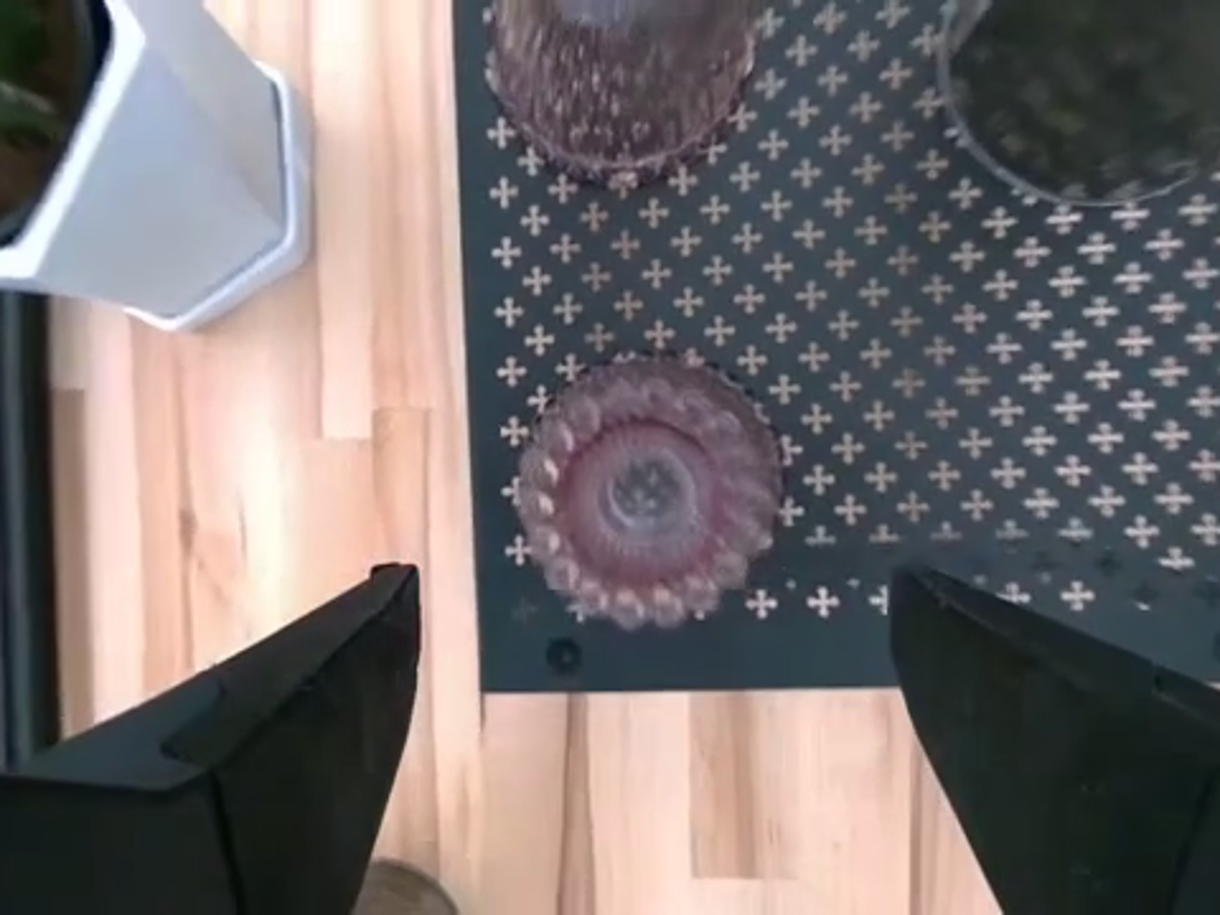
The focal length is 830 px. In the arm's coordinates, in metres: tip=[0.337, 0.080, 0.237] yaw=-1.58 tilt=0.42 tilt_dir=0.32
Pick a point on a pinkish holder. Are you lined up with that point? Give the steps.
Pinkish holder: pixel (646, 491)
Going straight down, the gripper lands at: (673, 589)
Offset right in the image ≈ -0.004 m
Offset up in the image ≈ 0.016 m
Image right, in the arm's axes = (cos(yaw), sin(yaw)) = (cos(-1.58), sin(-1.58)) = (-0.009, -1.000)
Image up, in the arm's axes = (-sin(yaw), cos(yaw)) = (1.000, -0.009)
Move = offset right × image right + offset up × image up = -0.004 × (-0.009, -1.000) + 0.016 × (1.000, -0.009) = (0.016, 0.004) m
Target = tip + move = (0.337, 0.080) + (0.016, 0.004) = (0.353, 0.084) m
Length of the move = √(0.016² + 0.004²) = 0.016 m
Lined up (within 0.02 m)? 0.016 < 0.02, so yes
